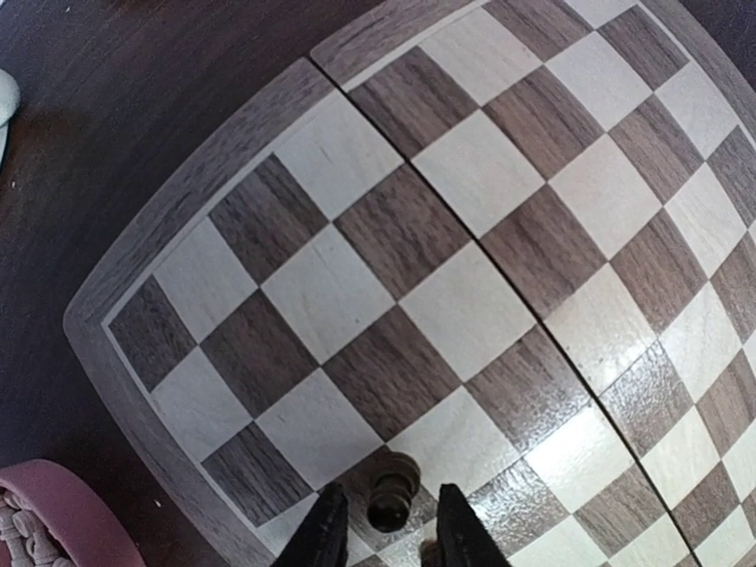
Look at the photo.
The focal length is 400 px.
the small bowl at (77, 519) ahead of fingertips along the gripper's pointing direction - 1.0 cm
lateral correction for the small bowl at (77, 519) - 15.2 cm to the left
